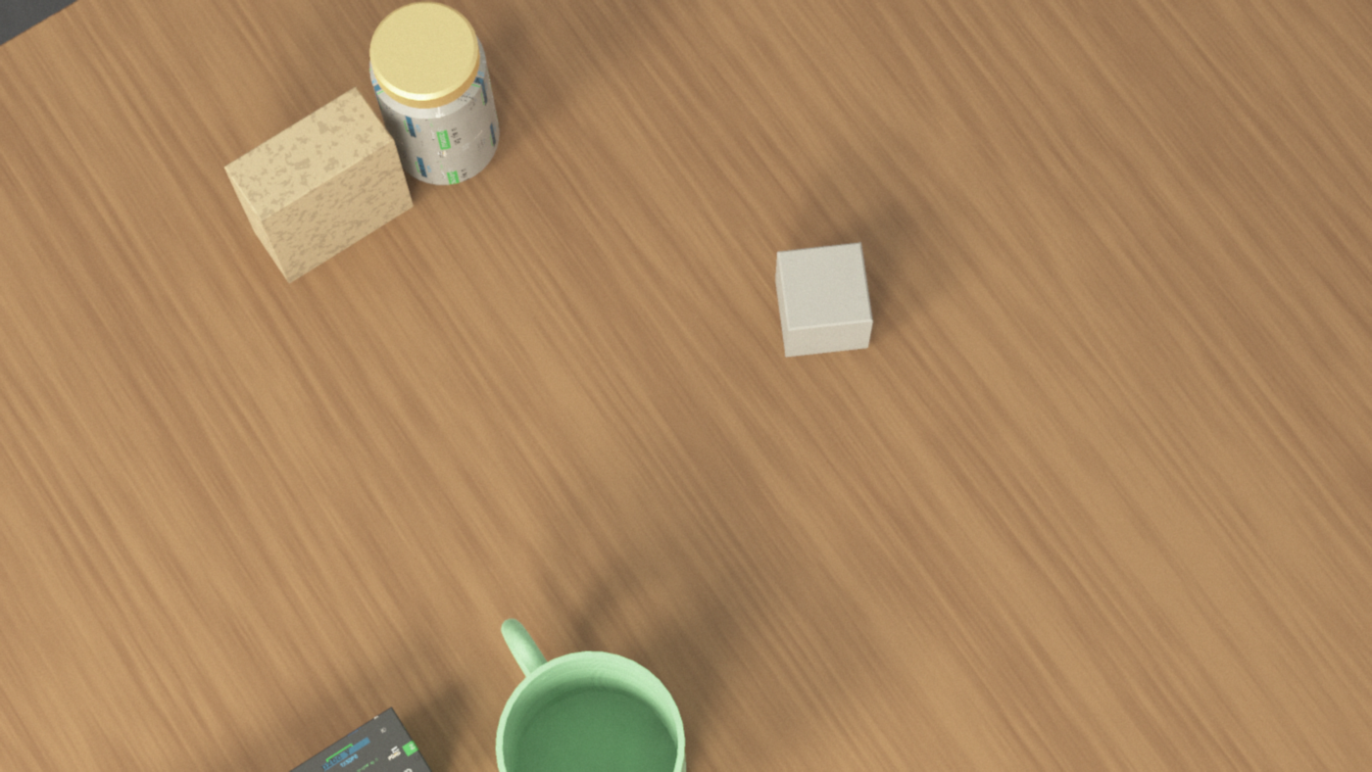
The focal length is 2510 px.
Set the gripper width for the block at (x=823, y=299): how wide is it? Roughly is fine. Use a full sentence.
A grasp on the block at (x=823, y=299) requires a jaw opening of about 5 cm.
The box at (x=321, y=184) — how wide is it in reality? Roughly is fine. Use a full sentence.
The real-world width of the box at (x=321, y=184) is close to 8 cm.
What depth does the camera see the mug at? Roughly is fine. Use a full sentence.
From where the picture was taken, the mug is about 128 cm away.
